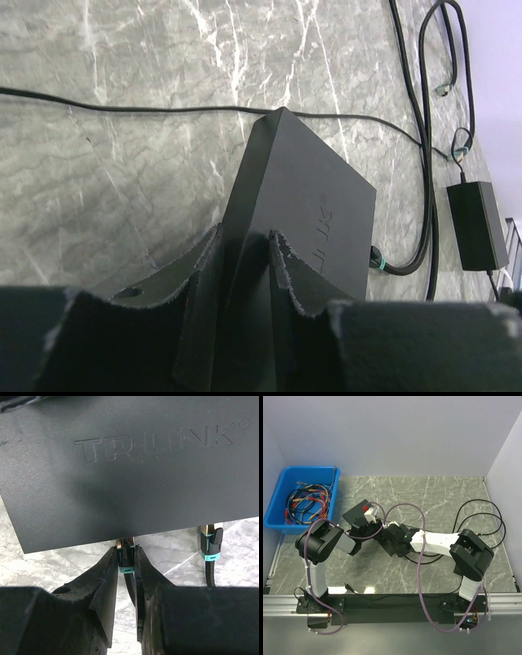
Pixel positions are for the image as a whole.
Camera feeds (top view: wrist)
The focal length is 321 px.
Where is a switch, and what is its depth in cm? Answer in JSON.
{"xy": [301, 187], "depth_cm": 17.2}
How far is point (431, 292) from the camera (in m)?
0.309
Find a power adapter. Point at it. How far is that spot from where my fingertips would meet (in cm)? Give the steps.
Where the fingertips would meet: pixel (246, 235), depth: about 14.9 cm
Power adapter: pixel (477, 224), depth: about 37.1 cm
Forward = object depth - fingertip depth = 37.1 - 14.9 = 22.2 cm
Right of the fingertips: about 26.1 cm
Down from the fingertips: about 1.4 cm
Straight-line distance = sqrt(forward^2 + right^2 + down^2) = sqrt(22.2^2 + 26.1^2 + 1.4^2) = 34.3 cm
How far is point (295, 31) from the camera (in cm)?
24.2
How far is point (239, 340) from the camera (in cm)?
13.2
